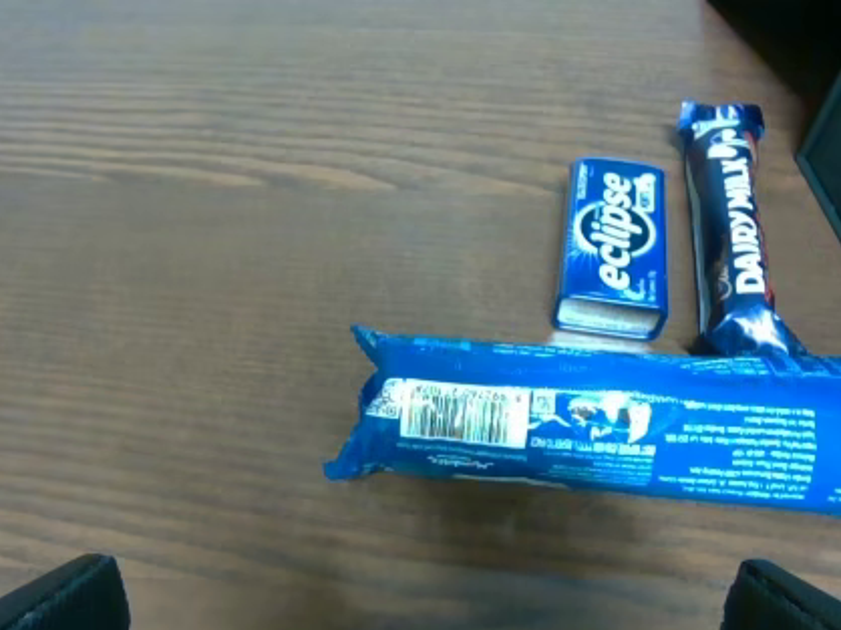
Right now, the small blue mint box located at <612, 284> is 0.168 m from the gripper tips.
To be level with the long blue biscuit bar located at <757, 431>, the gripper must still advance 0.086 m.
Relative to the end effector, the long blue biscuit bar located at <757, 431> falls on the right.
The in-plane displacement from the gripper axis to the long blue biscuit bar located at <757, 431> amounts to 0.096 m right and 0.026 m down.
